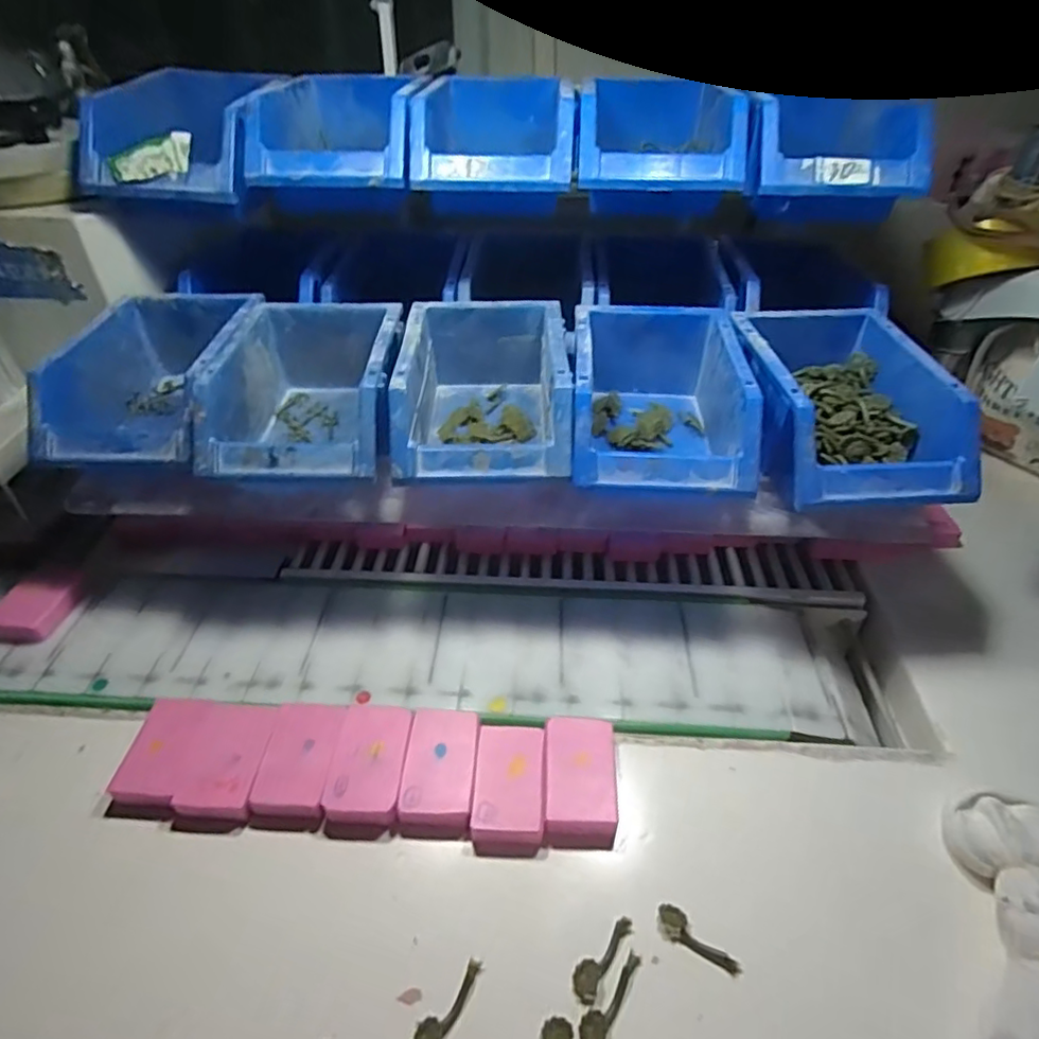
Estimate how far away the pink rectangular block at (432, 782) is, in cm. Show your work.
Opposite edges: (443, 710), (431, 838)
Physical span ≈ 8.2 cm
Span in the image = sqrt((443 - 431)^2 + (838 - 710)^2) = 129 px
Focal length ≈ 630 px
Depth = focal length * physical span / span in the image = 630 * 8.2 / 129 = 40.0 cm
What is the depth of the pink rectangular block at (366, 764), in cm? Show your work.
Opposite edges: (376, 705), (353, 838)
Physical span ≈ 8.6 cm
Span in the image = sqrt((376 - 353)^2 + (838 - 705)^2) = 135 px
Depth = focal length * physical span / span in the image = 630 * 8.6 / 135 = 40.1 cm
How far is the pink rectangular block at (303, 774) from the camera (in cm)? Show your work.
Opposite edges: (309, 704), (280, 828)
Physical span ≈ 8.2 cm
Span in the image = sqrt((309 - 280)^2 + (828 - 704)^2) = 127 px
Depth = focal length * physical span / span in the image = 630 * 8.2 / 127 = 40.7 cm
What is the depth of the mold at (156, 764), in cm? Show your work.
Opposite edges: (179, 699), (130, 817)
Physical span ≈ 8.4 cm
Span in the image = sqrt((179 - 130)^2 + (817 - 699)^2) = 128 px
Depth = focal length * physical span / span in the image = 630 * 8.4 / 128 = 41.3 cm
